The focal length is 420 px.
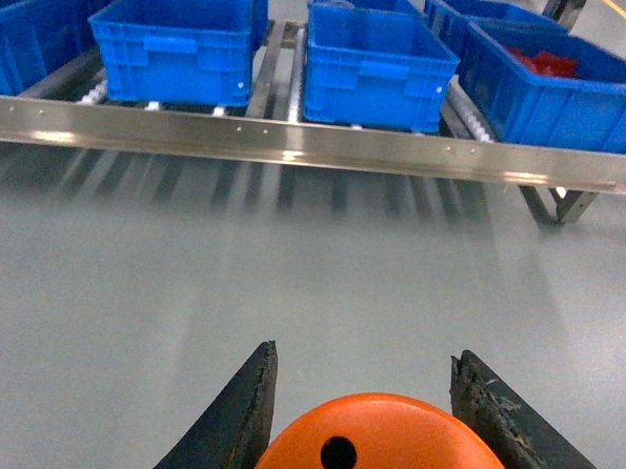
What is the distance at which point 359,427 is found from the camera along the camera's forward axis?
0.07 meters

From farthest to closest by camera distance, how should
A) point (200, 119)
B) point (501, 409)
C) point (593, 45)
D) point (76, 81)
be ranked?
1. point (593, 45)
2. point (76, 81)
3. point (200, 119)
4. point (501, 409)

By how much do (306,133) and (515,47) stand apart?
2.644ft

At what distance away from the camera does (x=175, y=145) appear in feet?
3.09

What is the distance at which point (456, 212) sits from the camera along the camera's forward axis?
131.9cm

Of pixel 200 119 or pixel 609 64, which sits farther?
pixel 609 64

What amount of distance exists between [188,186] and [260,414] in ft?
4.25

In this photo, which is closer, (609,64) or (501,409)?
(501,409)

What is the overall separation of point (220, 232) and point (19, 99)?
533mm

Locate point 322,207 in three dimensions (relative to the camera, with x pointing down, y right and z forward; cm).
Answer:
(-8.0, 2.8, 128.1)

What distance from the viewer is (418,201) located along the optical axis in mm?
1338

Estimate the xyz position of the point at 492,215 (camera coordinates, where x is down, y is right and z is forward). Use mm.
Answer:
(-61, 570, 1327)

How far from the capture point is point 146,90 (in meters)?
0.96

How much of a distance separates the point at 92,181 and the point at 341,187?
29.93 inches

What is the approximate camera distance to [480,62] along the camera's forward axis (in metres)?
1.16

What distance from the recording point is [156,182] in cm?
130.0

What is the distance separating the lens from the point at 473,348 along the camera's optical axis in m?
0.99

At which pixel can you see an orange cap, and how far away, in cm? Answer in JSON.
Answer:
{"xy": [370, 446], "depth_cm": 6.5}
